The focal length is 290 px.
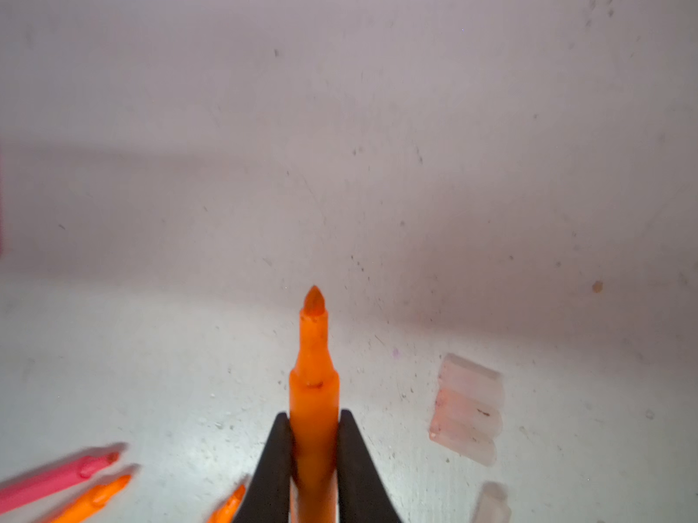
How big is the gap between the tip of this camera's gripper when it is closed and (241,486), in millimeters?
144

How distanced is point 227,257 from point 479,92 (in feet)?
0.74

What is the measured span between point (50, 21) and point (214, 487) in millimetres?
413

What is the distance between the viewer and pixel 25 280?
0.21 metres

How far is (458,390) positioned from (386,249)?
9.8cm

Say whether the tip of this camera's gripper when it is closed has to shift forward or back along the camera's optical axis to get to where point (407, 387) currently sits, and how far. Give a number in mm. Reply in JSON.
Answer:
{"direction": "forward", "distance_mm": 113}

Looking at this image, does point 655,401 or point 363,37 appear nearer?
point 655,401

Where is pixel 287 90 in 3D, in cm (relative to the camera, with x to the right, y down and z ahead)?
(-5.2, -13.2, 23.5)

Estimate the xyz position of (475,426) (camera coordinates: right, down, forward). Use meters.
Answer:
(0.079, 0.099, 0.200)

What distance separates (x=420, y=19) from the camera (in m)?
0.25

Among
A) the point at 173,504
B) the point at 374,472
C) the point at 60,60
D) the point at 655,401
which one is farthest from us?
the point at 60,60

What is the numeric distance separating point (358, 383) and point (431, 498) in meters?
0.08

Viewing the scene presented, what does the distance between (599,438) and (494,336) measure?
0.08 m

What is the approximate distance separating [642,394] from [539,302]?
0.08m

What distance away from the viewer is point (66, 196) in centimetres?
21.8

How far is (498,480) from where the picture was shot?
7.90 inches

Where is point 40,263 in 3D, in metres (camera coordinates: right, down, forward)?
(-0.255, 0.001, 0.209)

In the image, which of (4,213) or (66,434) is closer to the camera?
(66,434)

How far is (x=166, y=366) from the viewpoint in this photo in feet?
0.66

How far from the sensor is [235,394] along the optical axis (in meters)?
0.20

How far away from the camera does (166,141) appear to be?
22.7 cm

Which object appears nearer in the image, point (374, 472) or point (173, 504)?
point (374, 472)

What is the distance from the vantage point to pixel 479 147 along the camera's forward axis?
0.761 feet

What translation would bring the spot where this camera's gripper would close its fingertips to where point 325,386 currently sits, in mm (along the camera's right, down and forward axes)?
(7, -18, -14)

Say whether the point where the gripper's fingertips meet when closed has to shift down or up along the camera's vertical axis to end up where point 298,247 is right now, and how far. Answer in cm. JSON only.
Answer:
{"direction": "up", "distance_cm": 6.0}

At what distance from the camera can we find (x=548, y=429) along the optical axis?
20.6 centimetres

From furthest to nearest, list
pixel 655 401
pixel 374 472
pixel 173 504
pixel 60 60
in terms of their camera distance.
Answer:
pixel 60 60 > pixel 655 401 > pixel 173 504 > pixel 374 472
